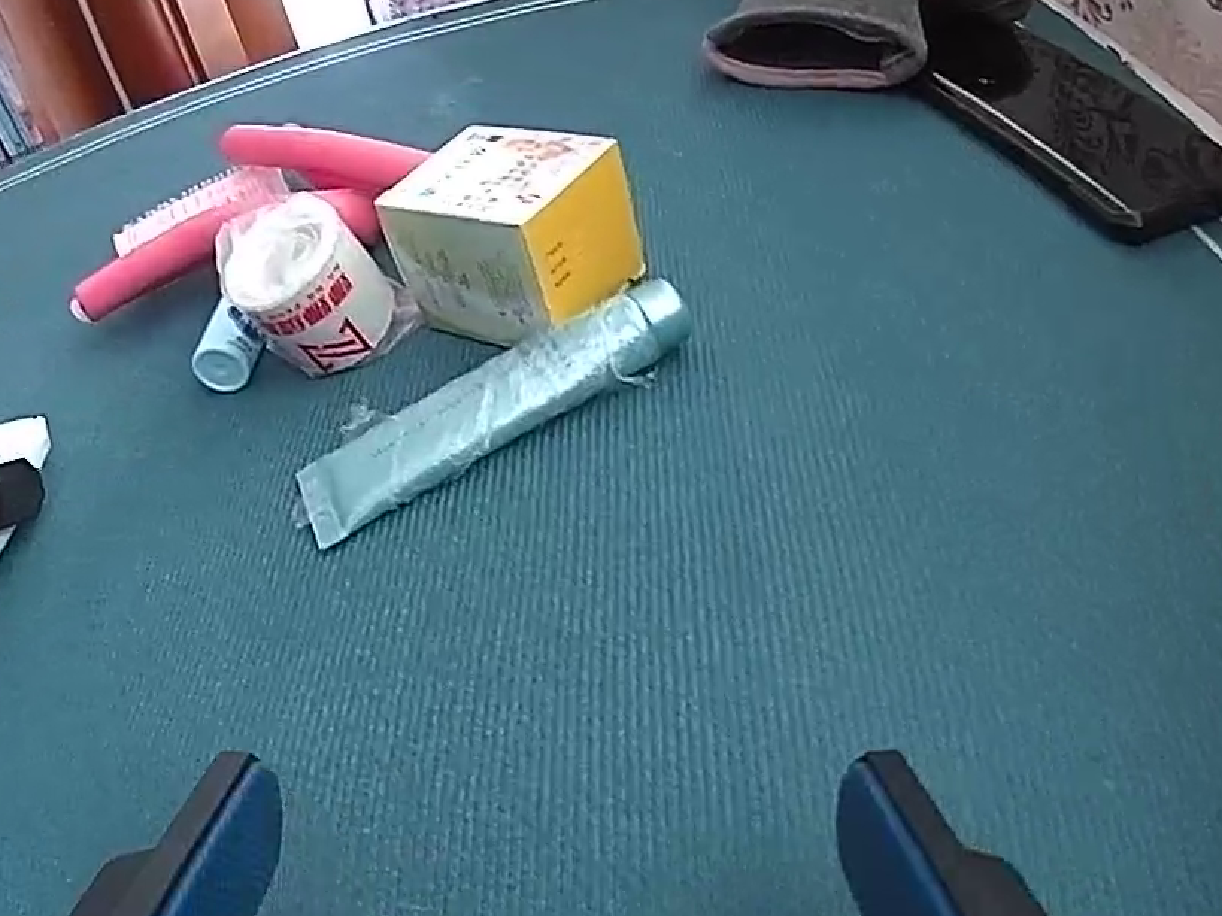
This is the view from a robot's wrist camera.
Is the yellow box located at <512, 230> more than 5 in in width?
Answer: No.
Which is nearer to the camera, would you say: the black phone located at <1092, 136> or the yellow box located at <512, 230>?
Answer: The yellow box.
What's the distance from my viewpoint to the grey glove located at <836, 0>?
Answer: 12.0 in.
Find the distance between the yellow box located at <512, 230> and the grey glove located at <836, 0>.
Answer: 8.0 in.
